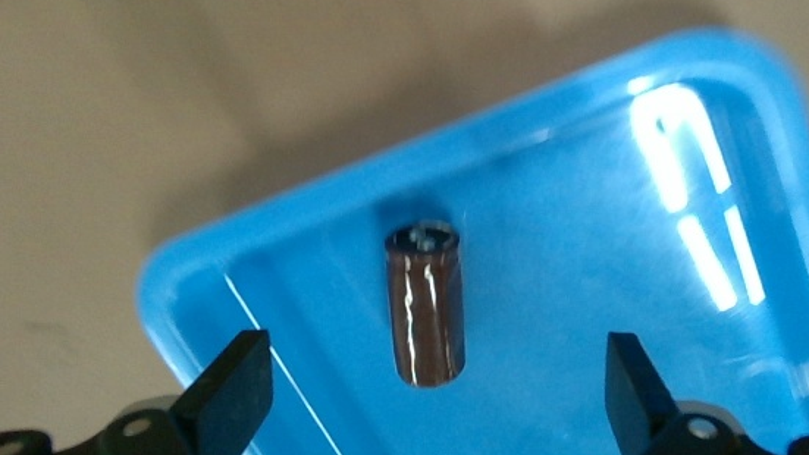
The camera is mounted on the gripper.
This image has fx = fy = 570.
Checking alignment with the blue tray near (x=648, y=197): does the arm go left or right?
Right

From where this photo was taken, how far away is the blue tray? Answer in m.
0.224 metres

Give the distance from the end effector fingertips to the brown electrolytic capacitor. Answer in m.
0.040 metres

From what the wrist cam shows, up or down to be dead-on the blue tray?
Up

